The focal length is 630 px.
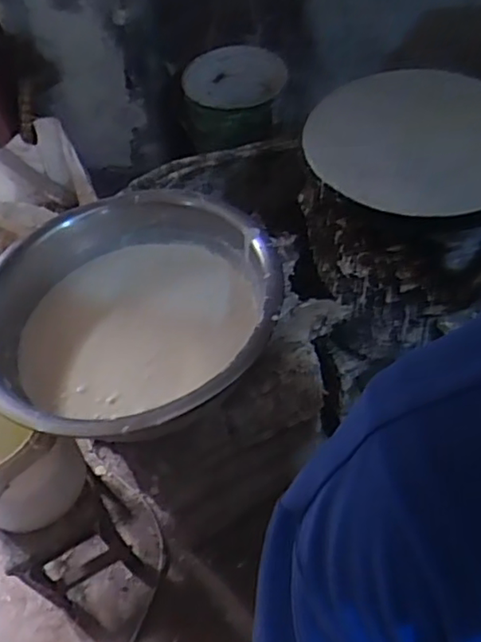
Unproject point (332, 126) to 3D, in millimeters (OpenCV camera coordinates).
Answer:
(159, -337, 1080)

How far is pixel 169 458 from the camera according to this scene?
1.16 meters

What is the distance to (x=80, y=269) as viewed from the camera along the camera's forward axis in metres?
1.24

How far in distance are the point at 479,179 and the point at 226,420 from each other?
1.967 ft

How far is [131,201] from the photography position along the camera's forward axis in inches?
47.75

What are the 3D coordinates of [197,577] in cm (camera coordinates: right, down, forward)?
(-10.3, 61.2, 152.5)

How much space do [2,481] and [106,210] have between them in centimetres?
51.7

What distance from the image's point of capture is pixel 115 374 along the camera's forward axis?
3.519 ft

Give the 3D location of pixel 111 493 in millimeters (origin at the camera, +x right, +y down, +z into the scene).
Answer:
(-342, 459, 1709)

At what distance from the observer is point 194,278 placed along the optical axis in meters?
1.25

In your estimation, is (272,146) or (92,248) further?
(272,146)

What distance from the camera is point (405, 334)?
122.8 centimetres

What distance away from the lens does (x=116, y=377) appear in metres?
1.07

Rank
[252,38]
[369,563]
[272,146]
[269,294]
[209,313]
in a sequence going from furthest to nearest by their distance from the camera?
[252,38]
[272,146]
[209,313]
[269,294]
[369,563]

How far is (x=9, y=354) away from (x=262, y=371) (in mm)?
432

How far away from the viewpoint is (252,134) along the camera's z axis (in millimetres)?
1907

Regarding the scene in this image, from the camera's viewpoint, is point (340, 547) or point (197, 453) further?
point (197, 453)

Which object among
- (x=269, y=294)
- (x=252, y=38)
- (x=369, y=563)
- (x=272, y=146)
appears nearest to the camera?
(x=369, y=563)

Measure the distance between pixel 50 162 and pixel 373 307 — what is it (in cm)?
90.8

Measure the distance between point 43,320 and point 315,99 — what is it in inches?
51.83

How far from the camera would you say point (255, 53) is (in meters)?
2.04

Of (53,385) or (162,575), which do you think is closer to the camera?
(53,385)

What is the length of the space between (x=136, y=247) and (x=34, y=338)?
0.899ft
